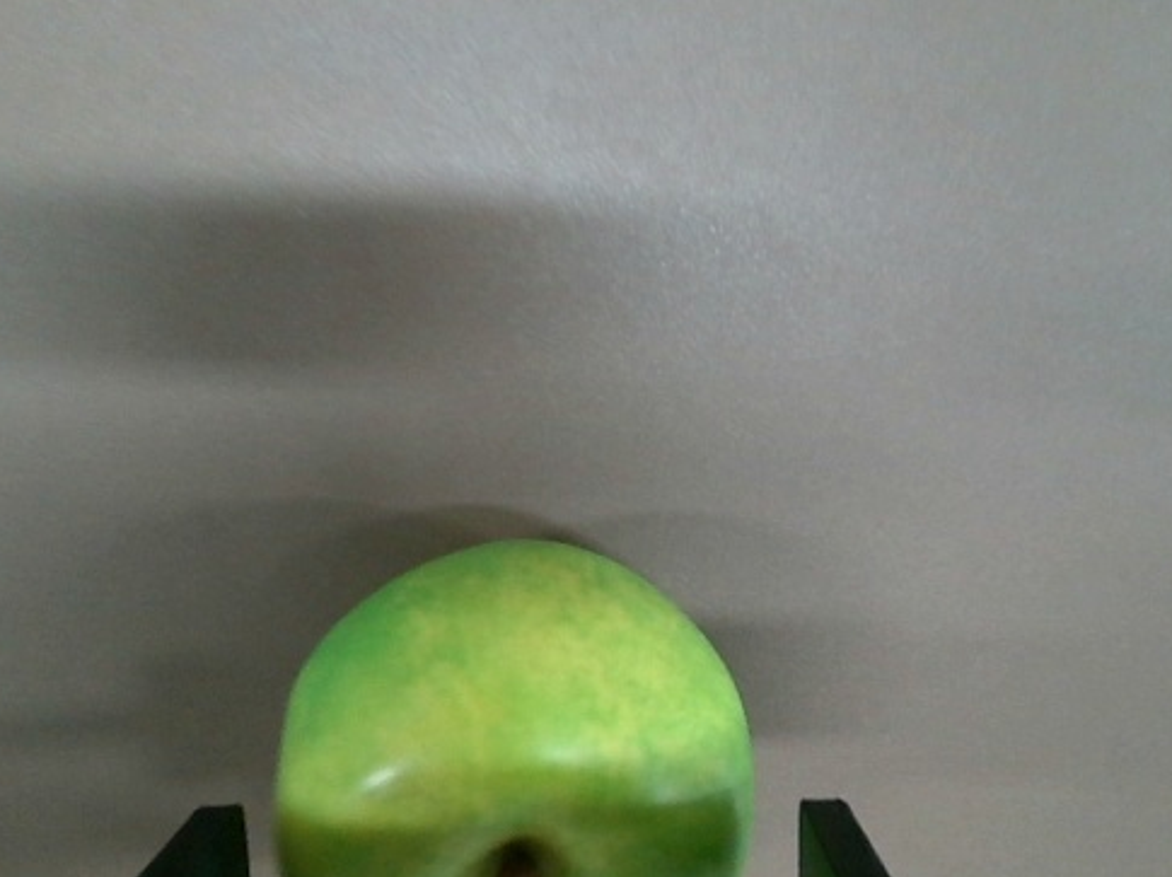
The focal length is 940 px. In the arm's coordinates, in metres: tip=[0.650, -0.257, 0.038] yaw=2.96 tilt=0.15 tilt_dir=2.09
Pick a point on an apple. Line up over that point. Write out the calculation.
Apple: at (513, 776)
Spot straight below the gripper: (524, 819)
Gap right in the image ≈ -0.002 m
Gap up in the image ≈ 0.022 m
Image right, in the arm's axes = (cos(yaw), sin(yaw)) = (cos(2.96), sin(2.96)) = (-0.984, 0.181)
Image up, in the arm's axes = (-sin(yaw), cos(yaw)) = (-0.181, -0.984)
Move = gap right × image right + gap up × image up = -0.002 × (-0.984, 0.181) + 0.022 × (-0.181, -0.984) = (-0.002, -0.022) m
New position = tip + move = (0.650, -0.257) + (-0.002, -0.022) = (0.648, -0.279) m
Distance to move = √((-0.002)² + (-0.022)²) = 0.022 m
Lined up already (within 0.02 m)? 0.022 ≥ 0.02, so no
